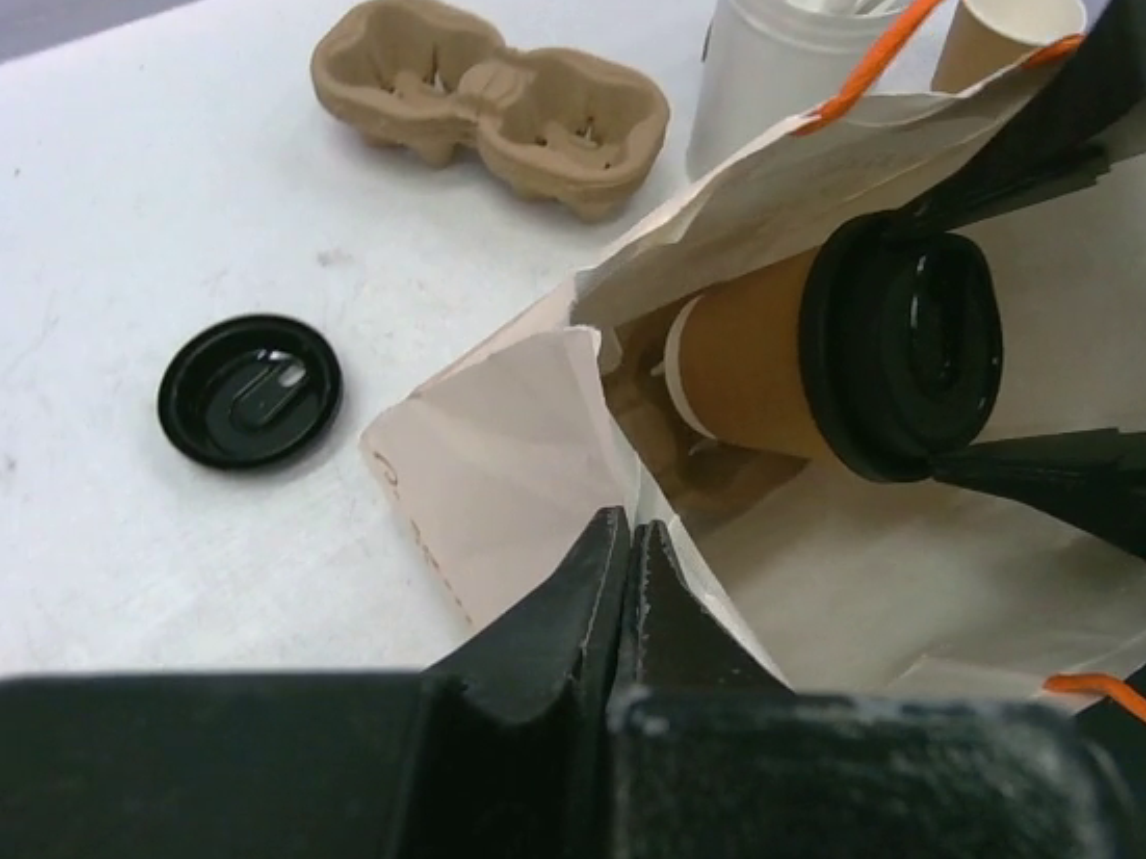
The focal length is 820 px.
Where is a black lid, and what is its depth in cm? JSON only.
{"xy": [250, 394], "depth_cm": 43.2}
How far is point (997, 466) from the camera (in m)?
0.230
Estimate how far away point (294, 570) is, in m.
0.396
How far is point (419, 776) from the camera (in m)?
0.036
